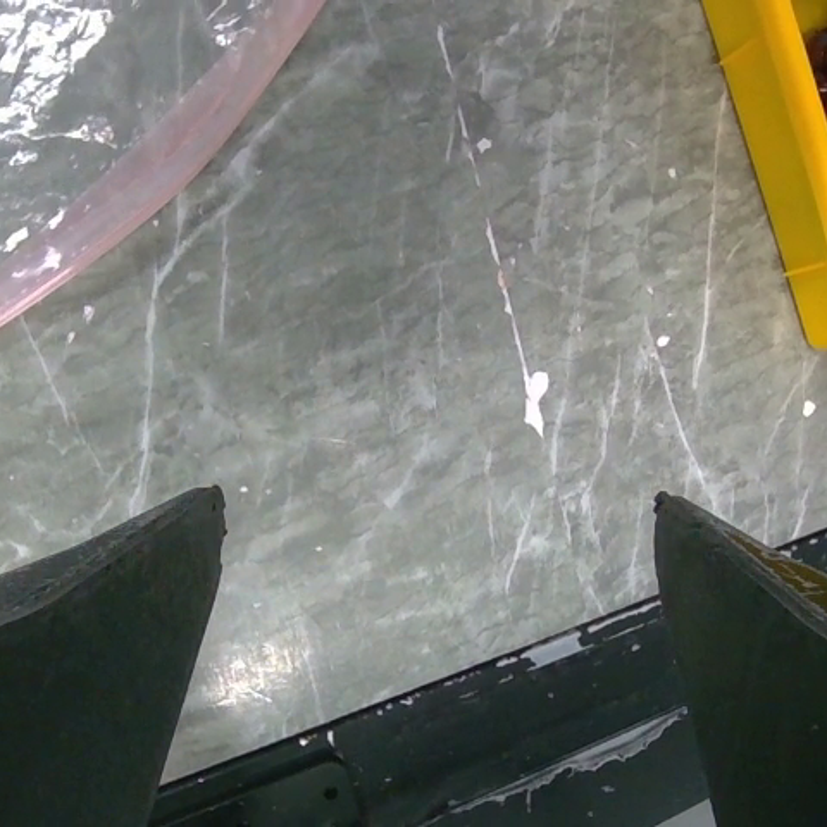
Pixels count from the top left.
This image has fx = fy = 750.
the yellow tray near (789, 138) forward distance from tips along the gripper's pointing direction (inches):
11
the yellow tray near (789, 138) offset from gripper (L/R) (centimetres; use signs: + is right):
18
